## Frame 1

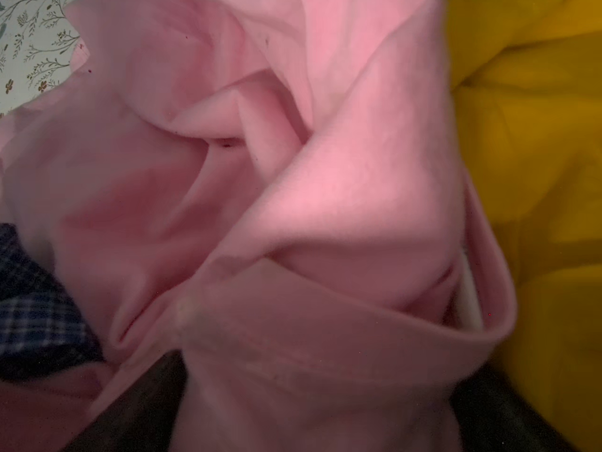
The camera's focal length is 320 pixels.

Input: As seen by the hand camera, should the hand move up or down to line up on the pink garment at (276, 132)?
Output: Up from the camera's view.
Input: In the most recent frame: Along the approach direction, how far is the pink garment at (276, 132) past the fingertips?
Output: Roughly 0.054 m.
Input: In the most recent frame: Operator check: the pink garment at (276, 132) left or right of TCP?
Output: Left, that's it.
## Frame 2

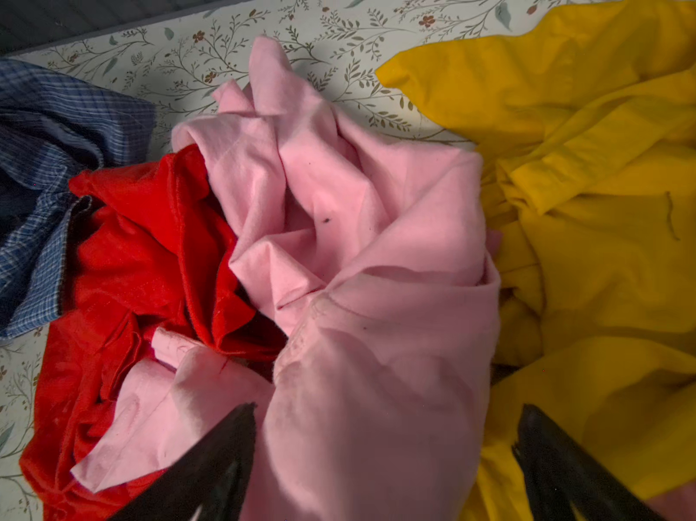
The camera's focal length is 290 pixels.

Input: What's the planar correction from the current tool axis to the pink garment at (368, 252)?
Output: Move the gripper 0.007 m to the left and 0.025 m up.
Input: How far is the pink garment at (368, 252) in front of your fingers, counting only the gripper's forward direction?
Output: The pink garment at (368, 252): 0.064 m.
